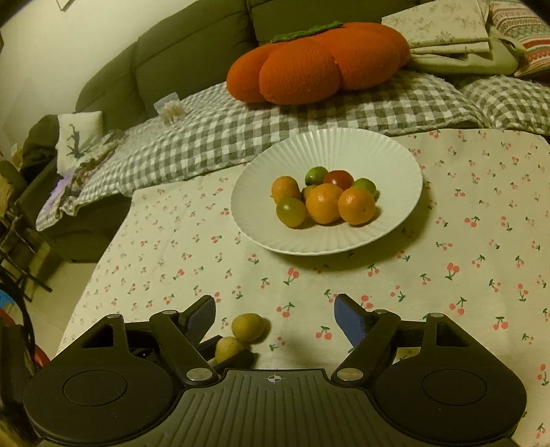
Okay, the white ribbed plate versus the orange fruit seen at (321, 202): which one's closer to the camera? Tell me briefly.
Answer: Should be the orange fruit.
In the real world, how wide is the green fruit seen at (291, 210)? Answer in a sentence.
Answer: I'd put it at 0.032 m.
Distance, the orange fruit seen at (321, 202) to the white ribbed plate seen at (367, 154)? Answer in a sentence.
Answer: It comes to 0.111 m.
